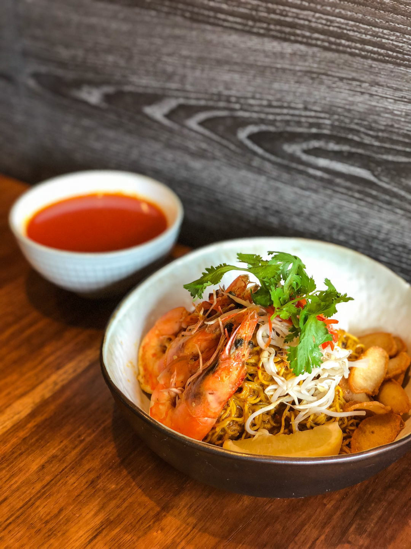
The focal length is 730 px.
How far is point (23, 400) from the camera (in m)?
0.525
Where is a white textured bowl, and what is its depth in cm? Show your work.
Pixel: (99, 262)
Edge pixels: (18, 243), (181, 216)
Apparent size = √((181 - 18)² + (243 - 216)²) = 165 px
Actual size ≈ 13.1 cm
Depth = focal length · actual size / apparent size = 730 · 13.1 / 165 = 58.0 cm
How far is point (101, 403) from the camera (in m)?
0.526
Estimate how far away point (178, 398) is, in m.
0.459
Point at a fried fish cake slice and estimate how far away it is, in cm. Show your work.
Pixel: (376, 431)
Edge pixels: (351, 445), (401, 419)
Apparent size = √((401 - 351)² + (445 - 419)²) = 56 px
Actual size ≈ 3.5 cm
Depth = focal length · actual size / apparent size = 730 · 3.5 / 56 = 45.6 cm
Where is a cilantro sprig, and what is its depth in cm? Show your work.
Pixel: (286, 300)
Edge pixels: (223, 263), (330, 335)
Apparent size = √((330 - 223)² + (335 - 263)²) = 129 px
Actual size ≈ 8.2 cm
Depth = focal length · actual size / apparent size = 730 · 8.2 / 129 = 46.4 cm
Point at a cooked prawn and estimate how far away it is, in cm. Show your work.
Pixel: (204, 385)
Edge pixels: (168, 426), (257, 315)
Apparent size = √((257 - 168)² + (426 - 315)²) = 142 px
Actual size ≈ 8.7 cm
Depth = focal length · actual size / apparent size = 730 · 8.7 / 142 = 44.7 cm
